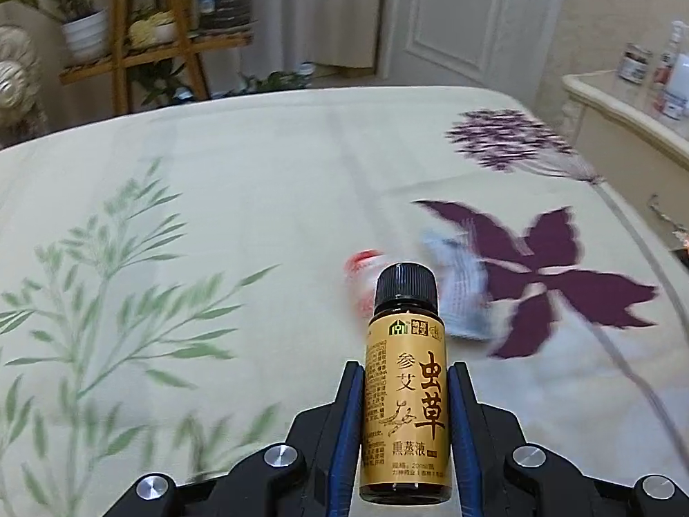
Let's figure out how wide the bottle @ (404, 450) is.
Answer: Approx. 2.1 cm
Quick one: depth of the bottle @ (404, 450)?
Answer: Approx. 9.4 cm
